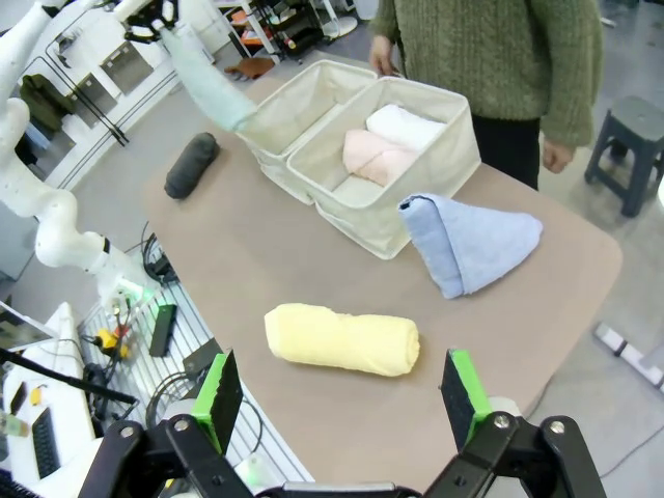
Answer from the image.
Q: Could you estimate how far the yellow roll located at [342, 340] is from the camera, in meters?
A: 0.515 meters
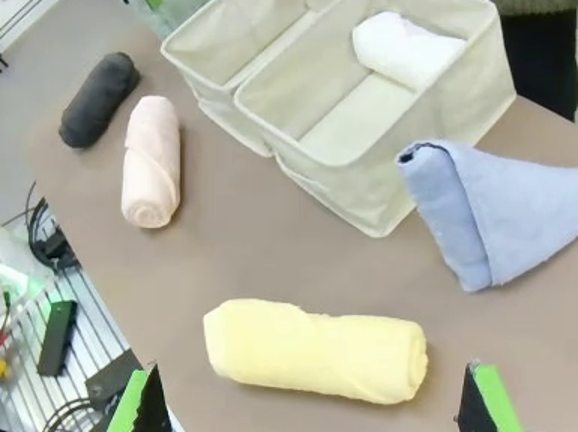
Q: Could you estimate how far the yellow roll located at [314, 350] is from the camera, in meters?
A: 0.518 meters
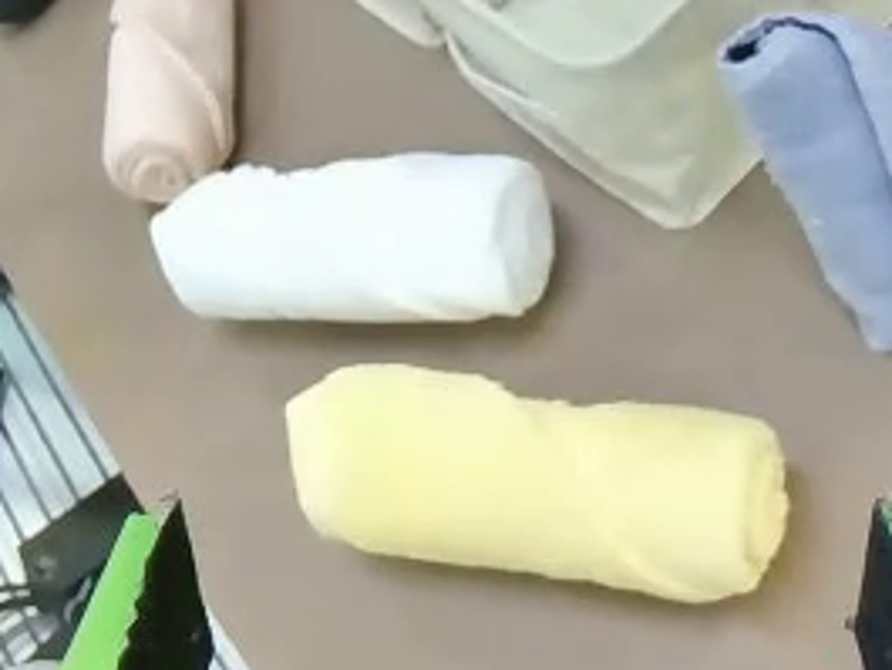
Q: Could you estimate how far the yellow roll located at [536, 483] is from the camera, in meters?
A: 0.517 meters
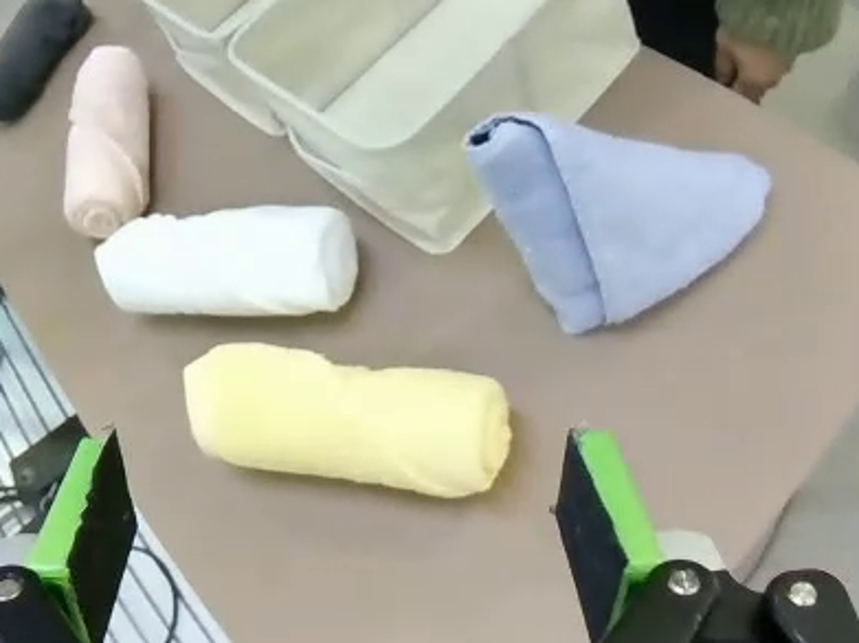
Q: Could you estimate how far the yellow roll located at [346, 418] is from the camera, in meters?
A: 0.517 meters
